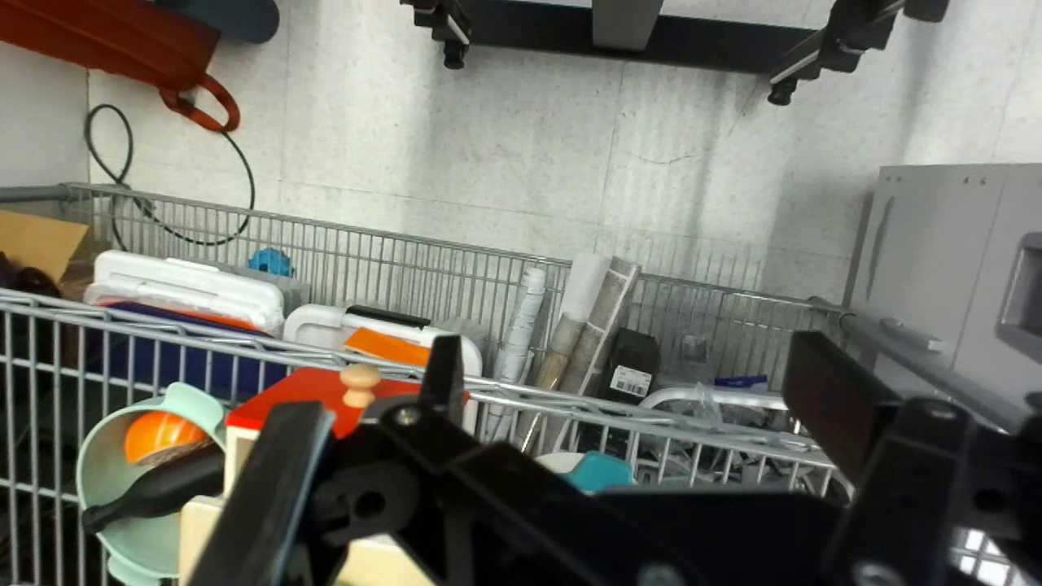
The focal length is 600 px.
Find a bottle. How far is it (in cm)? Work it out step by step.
Pixel: (186, 477)
Edges: (145, 472), (164, 515)
Apparent size = sqrt((164 - 145)**2 + (515 - 472)**2) = 47 px
True size ~ 3.0 cm
Distance = focal length * true size / apparent size = 600 * 3.0 / 47 = 38.3 cm
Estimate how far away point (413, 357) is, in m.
0.801
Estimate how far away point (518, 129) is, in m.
1.062
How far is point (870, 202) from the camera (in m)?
1.010
